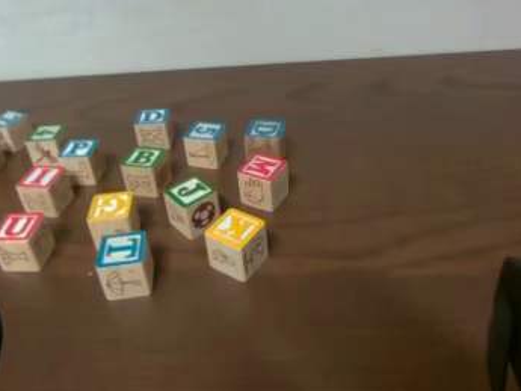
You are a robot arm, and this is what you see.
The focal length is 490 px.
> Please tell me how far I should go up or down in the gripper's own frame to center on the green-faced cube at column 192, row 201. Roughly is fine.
down: 116 millimetres
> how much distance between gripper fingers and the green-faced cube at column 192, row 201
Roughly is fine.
~257 millimetres
